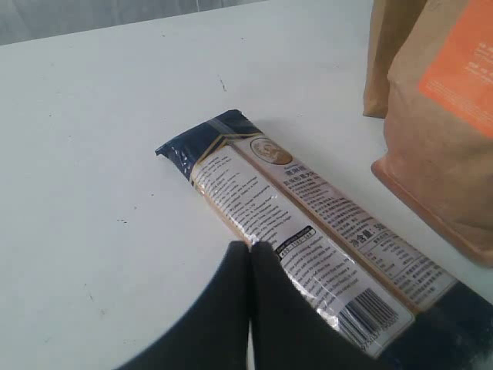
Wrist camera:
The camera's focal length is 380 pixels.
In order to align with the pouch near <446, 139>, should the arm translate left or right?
Right.
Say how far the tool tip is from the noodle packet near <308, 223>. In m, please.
0.156m.
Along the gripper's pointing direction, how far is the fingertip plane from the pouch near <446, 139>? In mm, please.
138mm.
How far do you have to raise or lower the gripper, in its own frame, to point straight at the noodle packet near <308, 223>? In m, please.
Down: 0.059m.
